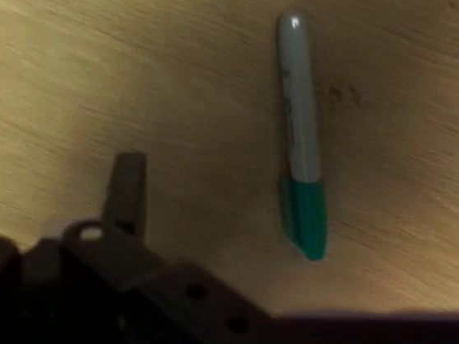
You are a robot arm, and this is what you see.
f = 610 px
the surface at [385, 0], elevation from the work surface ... 0.0cm
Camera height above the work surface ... 29.5cm
